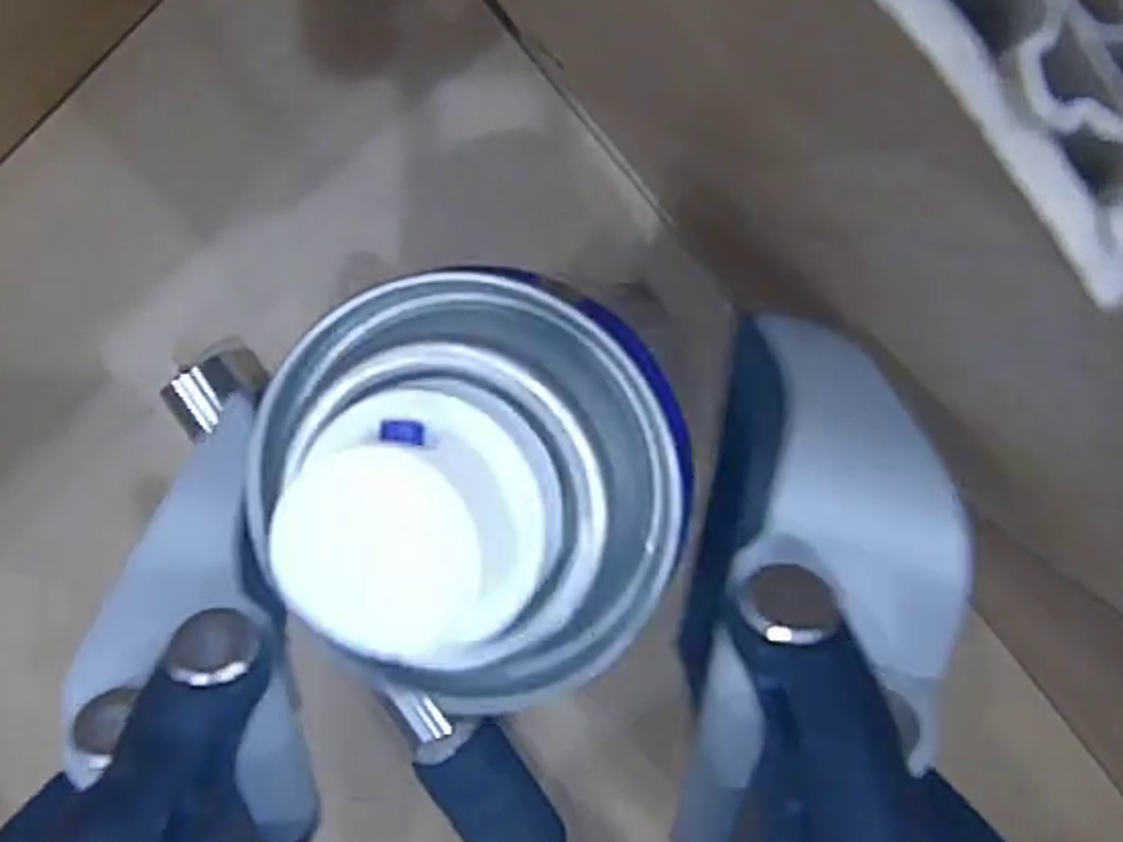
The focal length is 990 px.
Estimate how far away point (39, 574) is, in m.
0.209
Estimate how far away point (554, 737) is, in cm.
21.1
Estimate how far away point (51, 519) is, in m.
0.207
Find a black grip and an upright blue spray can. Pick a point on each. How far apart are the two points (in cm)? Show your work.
Black grip: at (501, 804), depth ≈ 19.1 cm
Upright blue spray can: at (481, 417), depth ≈ 9.3 cm
Difference across the image ≈ 8.1 cm
Depth difference = 19.1 - 9.3 = 9.8 cm
Distance = sqrt(difference across the image^2 + depth difference^2) = sqrt(8.1^2 + 9.8^2) = 12.7 cm
